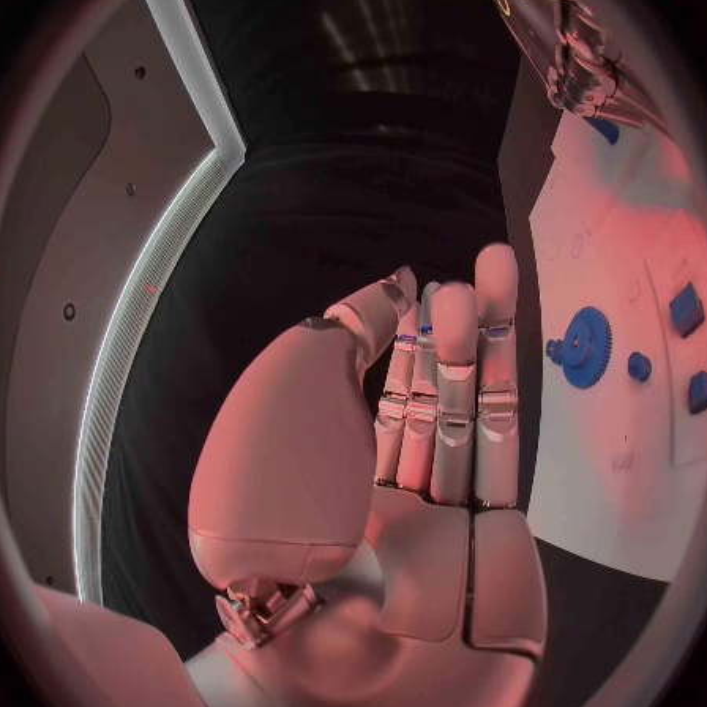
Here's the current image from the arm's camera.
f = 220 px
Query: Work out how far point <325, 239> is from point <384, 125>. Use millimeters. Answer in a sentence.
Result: In the real scene, point <325, 239> and point <384, 125> are separated by 631 mm, point to point.
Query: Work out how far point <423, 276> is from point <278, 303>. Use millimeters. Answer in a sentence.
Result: In the real scene, point <423, 276> and point <278, 303> are separated by 475 mm, point to point.
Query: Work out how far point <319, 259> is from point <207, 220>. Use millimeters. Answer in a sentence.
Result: In the real scene, point <319, 259> and point <207, 220> are separated by 831 mm, point to point.
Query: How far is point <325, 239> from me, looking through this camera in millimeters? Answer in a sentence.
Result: Relative to the camera, point <325, 239> sits at a depth of 736 mm.
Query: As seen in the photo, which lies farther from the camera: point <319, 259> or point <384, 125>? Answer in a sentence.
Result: Comparing point <384, 125> and point <319, 259>, the more distant object is point <384, 125>.
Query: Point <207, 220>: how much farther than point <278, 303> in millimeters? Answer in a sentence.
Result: Point <207, 220> is farther from the camera than point <278, 303> by 275 mm.
